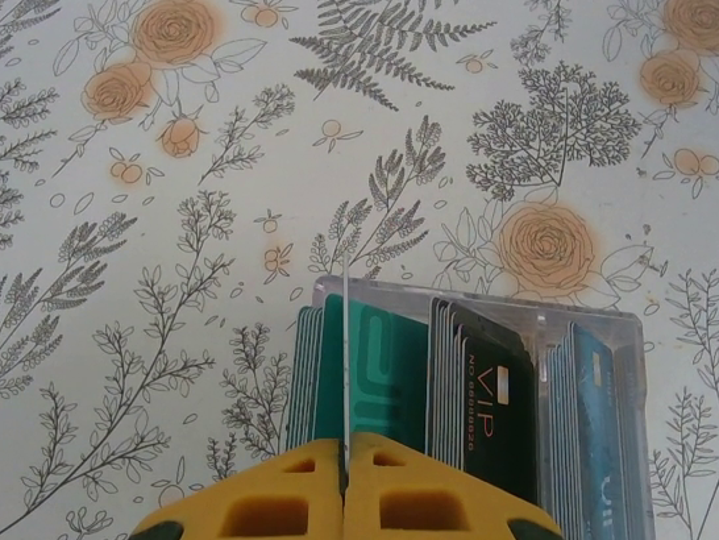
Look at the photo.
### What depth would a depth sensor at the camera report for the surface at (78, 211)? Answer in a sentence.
I'd estimate 21.0 cm.

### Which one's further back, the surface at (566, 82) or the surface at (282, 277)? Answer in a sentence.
That would be the surface at (566, 82).

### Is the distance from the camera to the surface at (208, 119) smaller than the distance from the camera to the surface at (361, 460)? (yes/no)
No.

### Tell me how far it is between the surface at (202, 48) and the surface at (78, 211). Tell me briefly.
About 9.4 cm, straight-line.

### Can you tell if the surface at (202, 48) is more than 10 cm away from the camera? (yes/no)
Yes.

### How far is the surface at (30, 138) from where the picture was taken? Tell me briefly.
21.7 cm.

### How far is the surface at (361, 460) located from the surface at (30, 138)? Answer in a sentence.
It comes to 21.7 cm.

